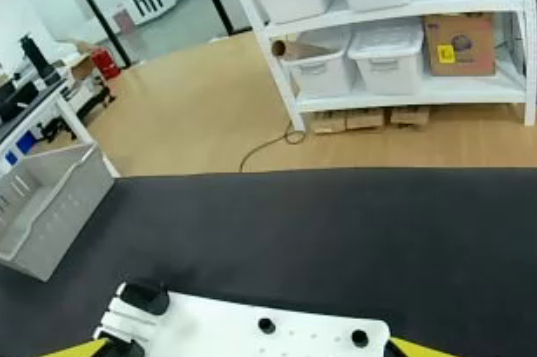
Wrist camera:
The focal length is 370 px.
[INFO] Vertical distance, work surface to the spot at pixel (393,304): 0.0 centimetres
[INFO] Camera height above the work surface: 27.1 centimetres
